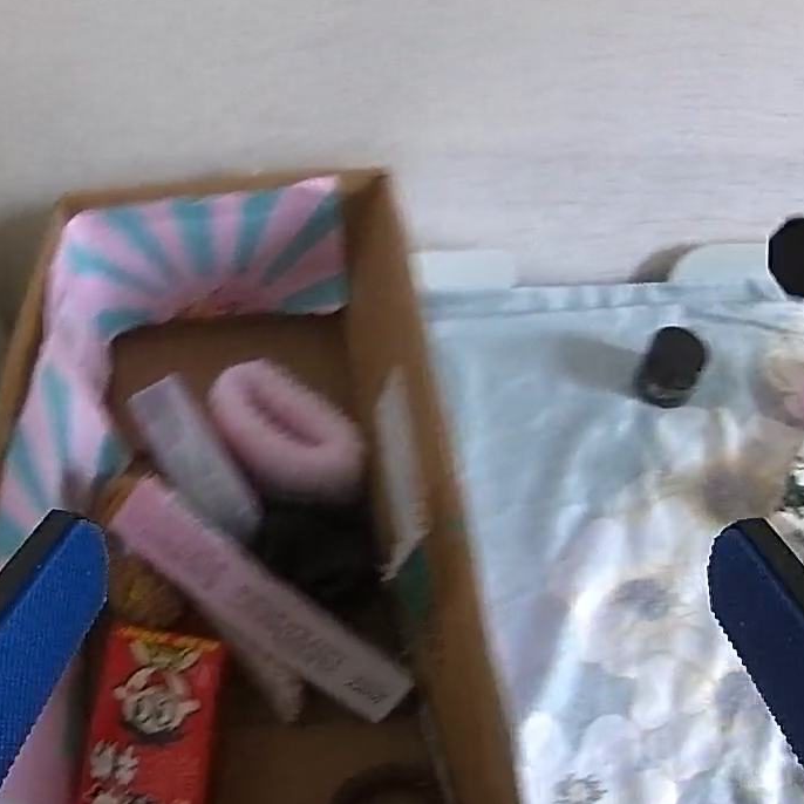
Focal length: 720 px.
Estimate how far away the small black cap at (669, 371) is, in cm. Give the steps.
Physical size ≈ 4.5 cm
Edge pixels: (655, 406), (688, 329)
Apparent size = sqrt((688 - 655)^2 + (406 - 329)^2) = 84 px
Distance from the camera = focal length * physical size / apparent size = 720 * 4.5 / 84 = 38.6 cm
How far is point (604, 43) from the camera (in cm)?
31.1
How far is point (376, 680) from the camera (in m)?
0.25
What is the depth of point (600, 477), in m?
0.35
